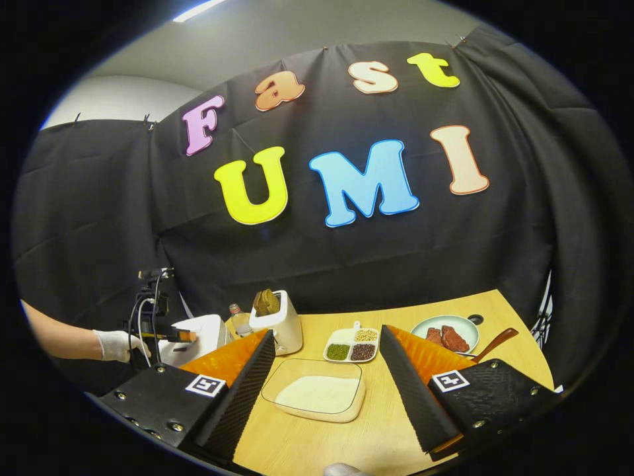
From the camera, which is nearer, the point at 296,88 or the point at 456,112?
the point at 456,112

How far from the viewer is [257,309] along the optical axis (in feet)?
2.04

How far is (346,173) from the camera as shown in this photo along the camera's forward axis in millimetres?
741

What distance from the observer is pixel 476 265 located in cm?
67.9

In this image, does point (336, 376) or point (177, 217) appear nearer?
point (336, 376)

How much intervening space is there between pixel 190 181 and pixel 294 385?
1.04 metres

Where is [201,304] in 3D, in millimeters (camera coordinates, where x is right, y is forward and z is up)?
(-636, 983, -405)

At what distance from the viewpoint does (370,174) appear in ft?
2.37

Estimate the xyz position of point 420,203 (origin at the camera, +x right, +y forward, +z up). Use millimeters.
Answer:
(374, 699, 145)

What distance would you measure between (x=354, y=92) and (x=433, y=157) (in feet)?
1.40

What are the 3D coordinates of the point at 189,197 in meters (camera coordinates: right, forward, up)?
(-0.618, 0.882, 0.226)

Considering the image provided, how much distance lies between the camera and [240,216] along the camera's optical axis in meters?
0.85

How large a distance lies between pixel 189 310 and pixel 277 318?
76.3 cm

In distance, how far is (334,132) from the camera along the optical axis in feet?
2.33

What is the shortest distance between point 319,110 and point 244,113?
1.139ft

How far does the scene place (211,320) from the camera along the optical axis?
614 millimetres

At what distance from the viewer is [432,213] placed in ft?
2.28

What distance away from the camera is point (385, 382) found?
388 mm

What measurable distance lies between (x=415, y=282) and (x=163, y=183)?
51.57 inches

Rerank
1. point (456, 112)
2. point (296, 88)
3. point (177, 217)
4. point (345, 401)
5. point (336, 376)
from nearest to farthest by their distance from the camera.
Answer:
point (345, 401)
point (336, 376)
point (456, 112)
point (296, 88)
point (177, 217)

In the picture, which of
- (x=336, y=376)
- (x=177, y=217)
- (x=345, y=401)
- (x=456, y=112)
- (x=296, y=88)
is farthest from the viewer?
(x=177, y=217)

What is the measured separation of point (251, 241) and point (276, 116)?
617 millimetres
